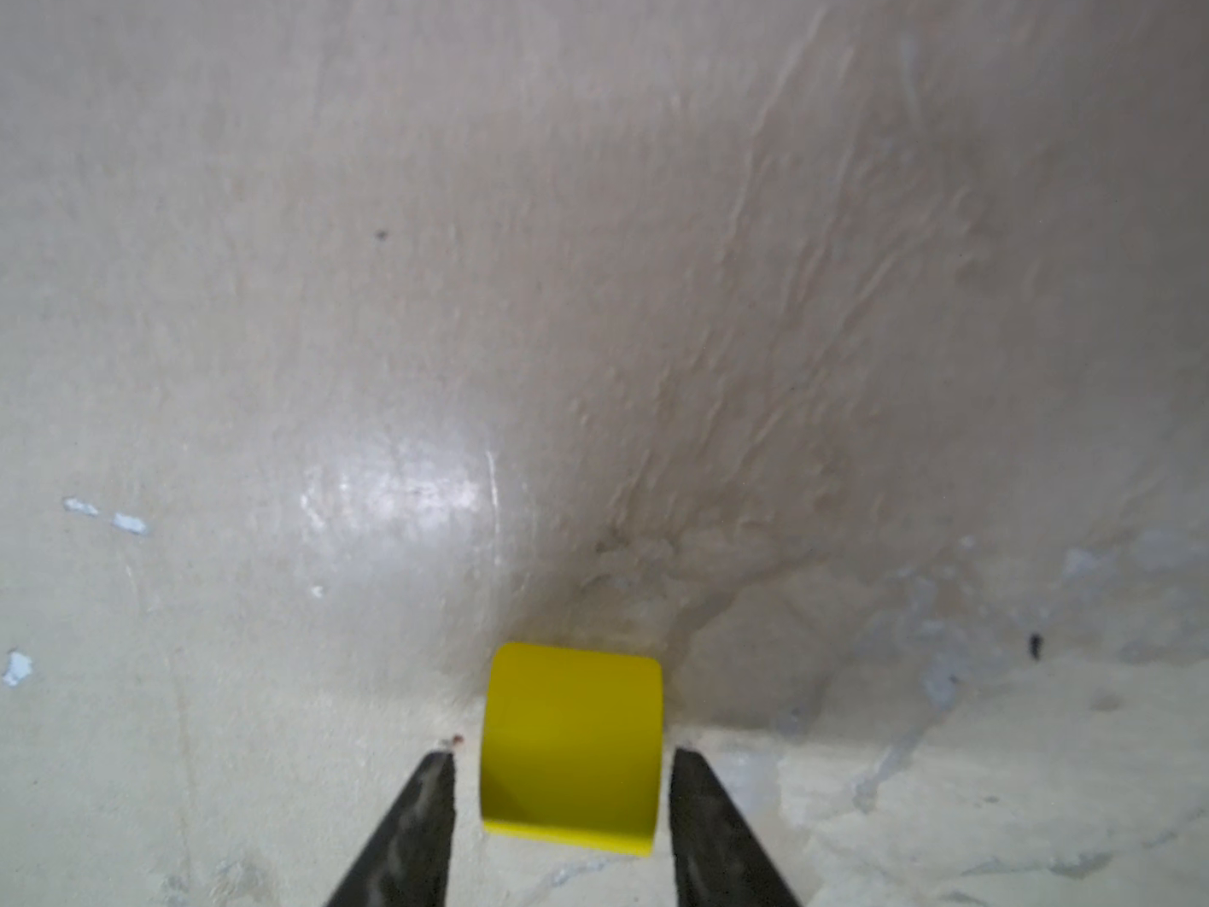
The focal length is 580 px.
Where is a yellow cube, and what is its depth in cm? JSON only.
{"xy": [575, 705], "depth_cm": 9.2}
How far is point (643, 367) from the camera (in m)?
0.085
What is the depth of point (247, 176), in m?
0.082
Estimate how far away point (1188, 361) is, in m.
0.076
